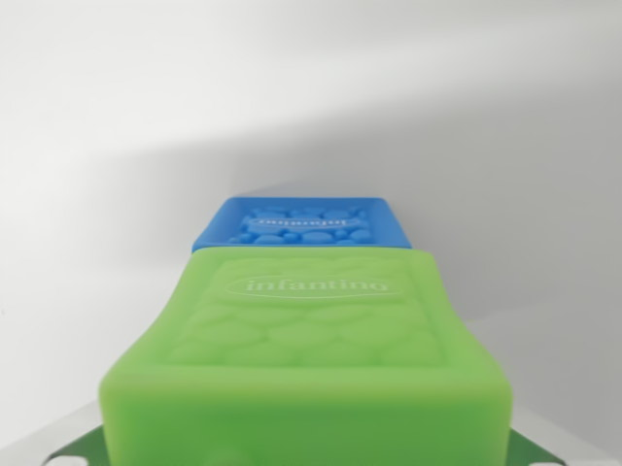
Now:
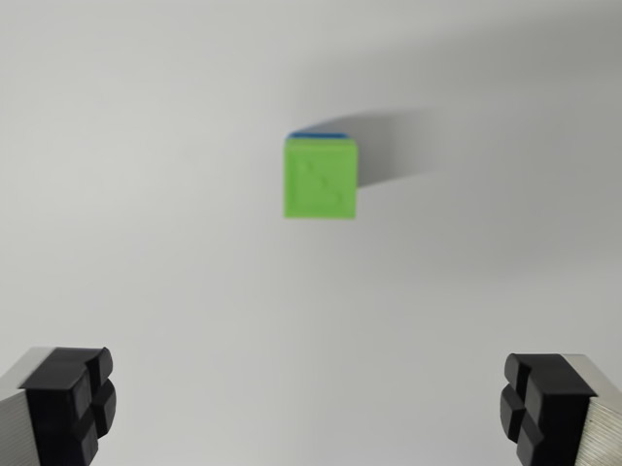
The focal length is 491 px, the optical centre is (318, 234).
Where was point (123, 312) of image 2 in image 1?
out of view
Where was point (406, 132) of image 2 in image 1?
[550, 194]
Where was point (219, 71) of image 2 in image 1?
[18, 28]
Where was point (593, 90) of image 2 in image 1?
out of view
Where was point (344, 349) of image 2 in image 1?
out of view
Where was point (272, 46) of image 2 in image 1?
out of view
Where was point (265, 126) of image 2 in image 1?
[164, 181]
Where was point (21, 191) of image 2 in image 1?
out of view
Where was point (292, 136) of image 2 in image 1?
[237, 207]
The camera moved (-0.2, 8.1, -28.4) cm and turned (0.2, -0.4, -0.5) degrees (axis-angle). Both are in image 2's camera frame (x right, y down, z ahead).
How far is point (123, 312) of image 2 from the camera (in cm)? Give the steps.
In image 1: out of view, so can't triangulate
Depth by eye ≈ 50.0 cm
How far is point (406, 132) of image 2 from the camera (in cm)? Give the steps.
In image 1: (550, 194)
Lens distortion: small
Corrected for the turn = (550, 194) rotated by (-0.2, 0.4, 0.5) degrees = (554, 198)
Disparity in x = 554 − 406 = 148 px
Pixels from centre = 554 − 318 = 236 px
Depth = (focal length × move right − pixels from centre × move ahead) ÷ disparity = (491 × (-0.2) − 236 × (-28.4)) ÷ 148 = (-98.2 − (-6702.4)) ÷ 148 = 6604.2 ÷ 148 = 44.6 cm
